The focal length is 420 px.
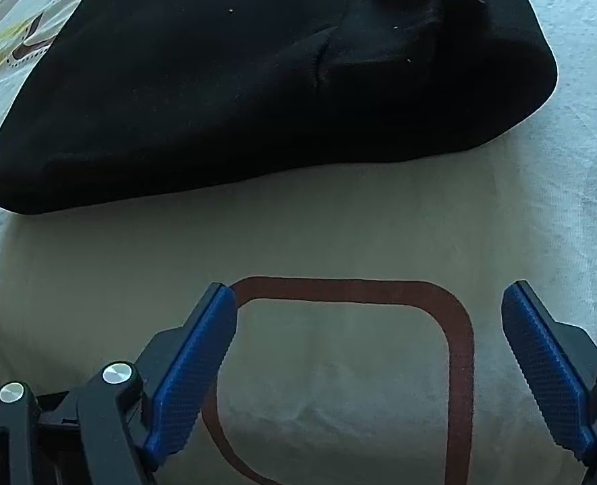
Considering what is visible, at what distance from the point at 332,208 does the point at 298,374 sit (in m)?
0.066

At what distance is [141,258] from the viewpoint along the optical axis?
0.188 m

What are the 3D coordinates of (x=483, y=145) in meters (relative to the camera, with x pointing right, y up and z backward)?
(0.075, 0.039, -0.153)

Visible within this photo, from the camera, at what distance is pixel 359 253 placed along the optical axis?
0.505ft

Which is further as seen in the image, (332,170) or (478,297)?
(332,170)

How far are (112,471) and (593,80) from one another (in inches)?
8.59

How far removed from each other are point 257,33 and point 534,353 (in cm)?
15.5

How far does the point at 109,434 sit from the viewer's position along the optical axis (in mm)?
65

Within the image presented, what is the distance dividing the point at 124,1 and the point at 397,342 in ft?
0.858

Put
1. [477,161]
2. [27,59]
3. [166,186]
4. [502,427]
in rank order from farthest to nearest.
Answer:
[27,59], [166,186], [477,161], [502,427]

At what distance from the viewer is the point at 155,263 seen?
184 mm

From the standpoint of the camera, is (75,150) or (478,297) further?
(75,150)

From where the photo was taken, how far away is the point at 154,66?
6.86 inches

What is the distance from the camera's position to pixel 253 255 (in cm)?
16.9

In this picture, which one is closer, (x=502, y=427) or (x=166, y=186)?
(x=502, y=427)

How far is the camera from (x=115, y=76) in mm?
184

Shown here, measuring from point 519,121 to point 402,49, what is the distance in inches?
2.27

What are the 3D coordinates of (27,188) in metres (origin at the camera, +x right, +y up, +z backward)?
(-0.147, 0.022, -0.186)

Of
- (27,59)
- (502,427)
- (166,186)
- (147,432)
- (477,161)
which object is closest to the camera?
(147,432)

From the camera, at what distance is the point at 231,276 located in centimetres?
16.8

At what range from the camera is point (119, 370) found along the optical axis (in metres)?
0.081

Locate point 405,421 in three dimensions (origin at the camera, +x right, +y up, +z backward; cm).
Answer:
(3.3, -6.1, -12.6)
